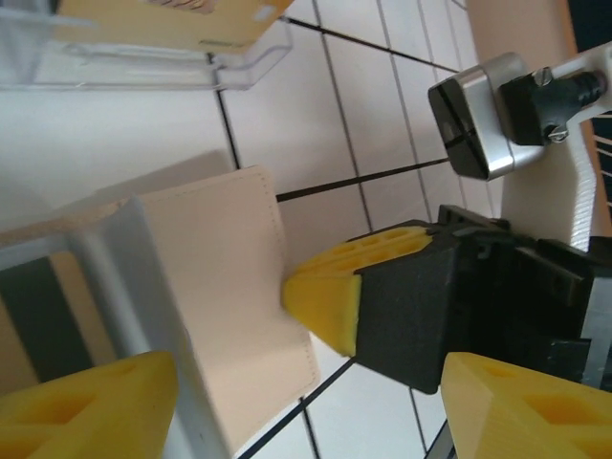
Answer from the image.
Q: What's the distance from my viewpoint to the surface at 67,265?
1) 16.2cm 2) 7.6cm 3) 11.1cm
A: 3) 11.1cm
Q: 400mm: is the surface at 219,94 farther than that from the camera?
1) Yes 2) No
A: 2) No
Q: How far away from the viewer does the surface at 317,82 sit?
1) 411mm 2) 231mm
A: 2) 231mm
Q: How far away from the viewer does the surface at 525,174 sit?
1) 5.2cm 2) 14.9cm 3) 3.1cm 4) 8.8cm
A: 2) 14.9cm
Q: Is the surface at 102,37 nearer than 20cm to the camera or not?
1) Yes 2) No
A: 1) Yes
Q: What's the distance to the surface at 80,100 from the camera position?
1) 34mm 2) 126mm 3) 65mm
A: 2) 126mm
